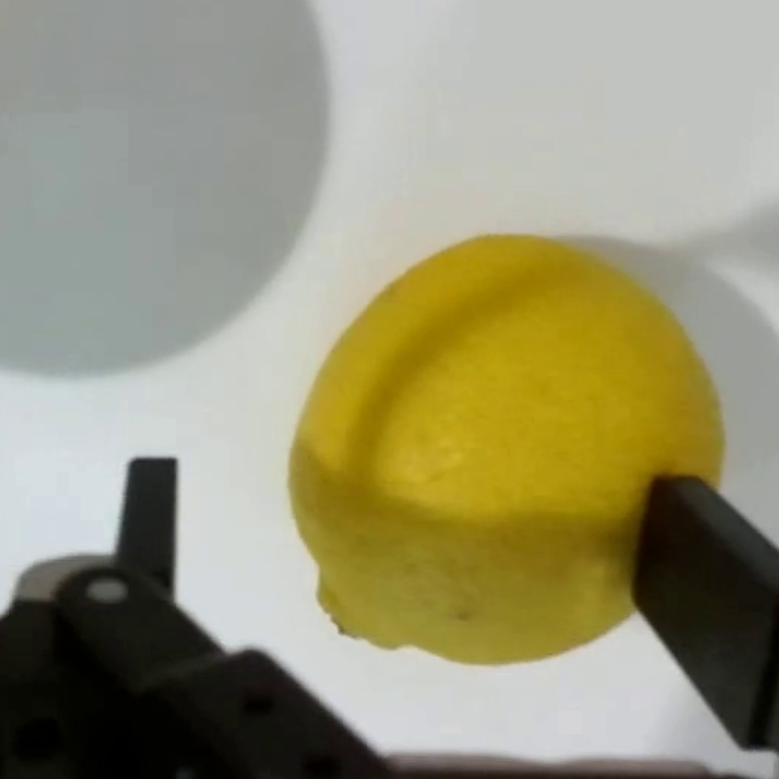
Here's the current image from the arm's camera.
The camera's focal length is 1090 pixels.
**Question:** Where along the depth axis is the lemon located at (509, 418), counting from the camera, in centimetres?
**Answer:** About 17.2 centimetres

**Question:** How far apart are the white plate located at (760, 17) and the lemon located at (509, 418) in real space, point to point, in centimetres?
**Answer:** About 9.7 centimetres

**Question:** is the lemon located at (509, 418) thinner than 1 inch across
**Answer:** No

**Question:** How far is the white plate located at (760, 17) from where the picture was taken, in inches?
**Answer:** About 8.0 inches

